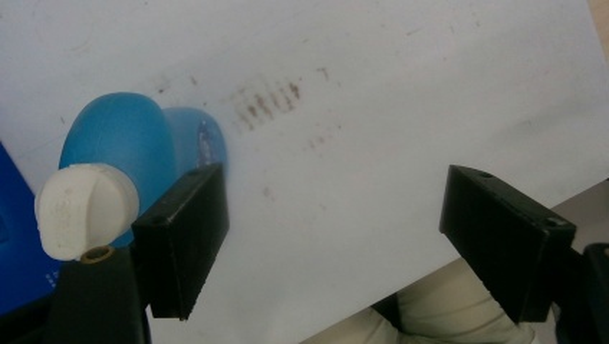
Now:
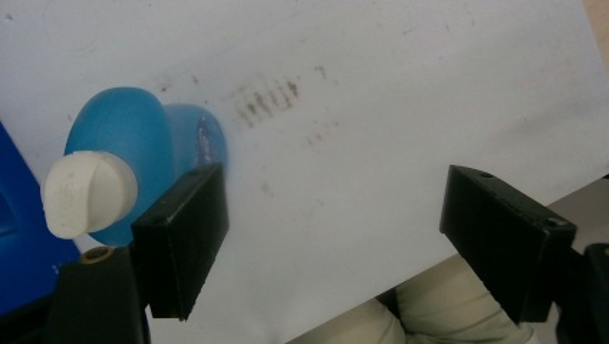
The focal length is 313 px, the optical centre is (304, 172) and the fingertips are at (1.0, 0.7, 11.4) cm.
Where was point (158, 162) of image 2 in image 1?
[159, 171]
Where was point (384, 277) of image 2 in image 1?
[386, 282]
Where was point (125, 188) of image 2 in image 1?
[126, 203]
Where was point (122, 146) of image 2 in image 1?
[122, 157]
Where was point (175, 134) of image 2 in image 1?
[177, 141]
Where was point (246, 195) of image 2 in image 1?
[246, 199]
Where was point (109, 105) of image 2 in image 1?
[107, 113]
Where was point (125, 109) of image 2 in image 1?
[124, 117]
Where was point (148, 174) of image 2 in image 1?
[149, 183]
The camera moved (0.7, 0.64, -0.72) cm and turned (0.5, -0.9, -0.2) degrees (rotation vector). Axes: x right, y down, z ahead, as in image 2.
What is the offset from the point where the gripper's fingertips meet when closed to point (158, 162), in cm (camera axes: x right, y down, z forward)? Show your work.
In image 1: (159, 171)
Lens distortion: small, but the parallax is too slight for a reliable depth
Depth by eye ≈ 15.3 cm
Right of the camera = (x − centre x) × depth / focal length = (158 − 304) × 15.3 / 313 = -7.1 cm
Down from the camera = (y − centre y) × depth / focal length = (162 − 172) × 15.3 / 313 = -0.5 cm
Offset = (right, down, depth) − fingertips = (-7.1, -0.5, 15.3) − (1.0, 0.7, 11.4) = (-8.1, -1.2, 3.9) cm
Between the fingers? no
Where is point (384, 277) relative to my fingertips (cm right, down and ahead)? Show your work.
In image 1: (386, 282)
Lens distortion: small
Without the rotation = (386, 282) rotated by (-0.5, 0.9, 0.2) degrees = (391, 286)
Disparity in y = 286 − 277 = 9 px, too small to triangulate
Depth by eye ≈ 33.5 cm
Right of the camera = (x − centre x) × depth / focal length = (384 − 304) × 33.5 / 313 = 8.6 cm
Down from the camera = (y − centre y) × depth / focal length = (277 − 172) × 33.5 / 313 = 11.2 cm
Offset = (right, down, depth) − fingertips = (8.6, 11.2, 33.5) − (1.0, 0.7, 11.4) = (7.6, 10.5, 22.1) cm
Between the fingers? no
